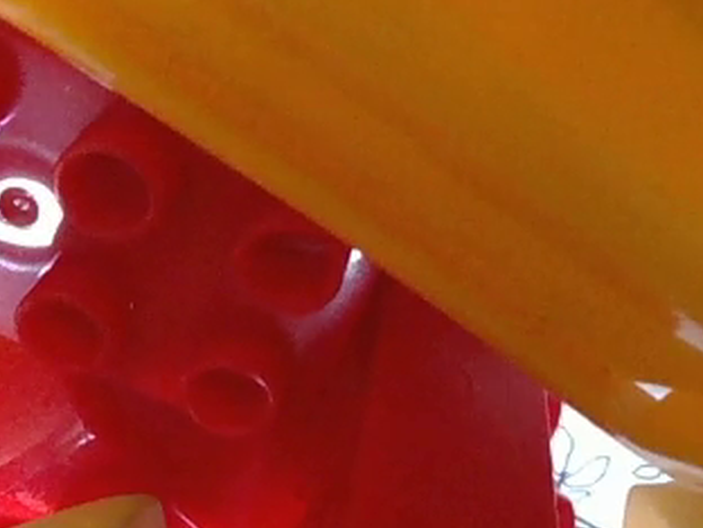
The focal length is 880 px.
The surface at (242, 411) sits 8.7 cm from the camera.
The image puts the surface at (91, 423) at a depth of 9.5 cm.
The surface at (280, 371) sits 8.4 cm from the camera.
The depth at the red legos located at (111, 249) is 8.1 cm.
